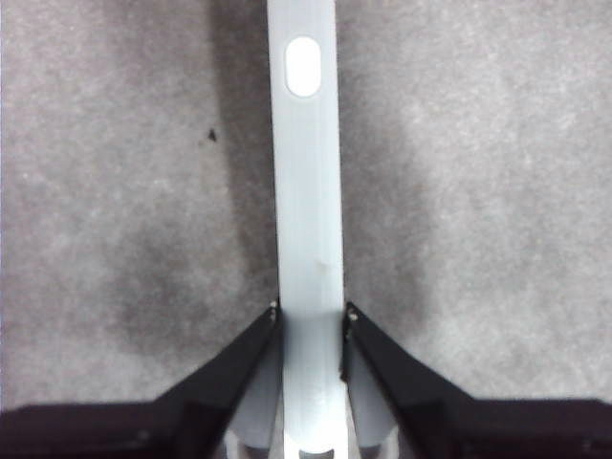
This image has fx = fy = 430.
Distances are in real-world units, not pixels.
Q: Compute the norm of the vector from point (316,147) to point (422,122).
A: 0.046 meters
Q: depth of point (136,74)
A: 0.135 meters
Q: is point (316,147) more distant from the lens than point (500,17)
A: No
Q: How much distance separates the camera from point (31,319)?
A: 0.130 meters
